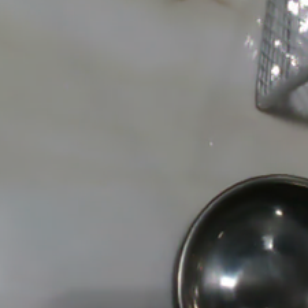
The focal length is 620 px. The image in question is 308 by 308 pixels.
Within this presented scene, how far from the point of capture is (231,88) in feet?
0.79

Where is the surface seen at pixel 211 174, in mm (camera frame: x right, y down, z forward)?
(21, 8, 229)

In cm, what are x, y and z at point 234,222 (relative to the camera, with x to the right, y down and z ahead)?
(2.8, 2.4, 21.5)

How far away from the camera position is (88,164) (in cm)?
21.8

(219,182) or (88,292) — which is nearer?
(88,292)

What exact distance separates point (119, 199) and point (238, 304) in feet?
0.18

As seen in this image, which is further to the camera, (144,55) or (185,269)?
(144,55)

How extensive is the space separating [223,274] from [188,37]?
0.09m

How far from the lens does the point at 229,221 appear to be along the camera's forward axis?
214 mm

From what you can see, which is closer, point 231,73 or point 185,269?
point 185,269

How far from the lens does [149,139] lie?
0.743 ft

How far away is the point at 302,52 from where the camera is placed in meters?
0.21

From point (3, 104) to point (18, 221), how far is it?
0.04 m

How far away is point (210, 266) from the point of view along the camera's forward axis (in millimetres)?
213

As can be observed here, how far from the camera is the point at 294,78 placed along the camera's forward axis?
0.698 feet

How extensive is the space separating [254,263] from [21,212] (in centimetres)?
8.2

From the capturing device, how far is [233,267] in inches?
8.41

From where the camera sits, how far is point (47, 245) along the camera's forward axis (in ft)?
0.68

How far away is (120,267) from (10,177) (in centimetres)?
4.9

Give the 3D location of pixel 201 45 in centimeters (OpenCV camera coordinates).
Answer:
(1.8, -4.1, 24.0)
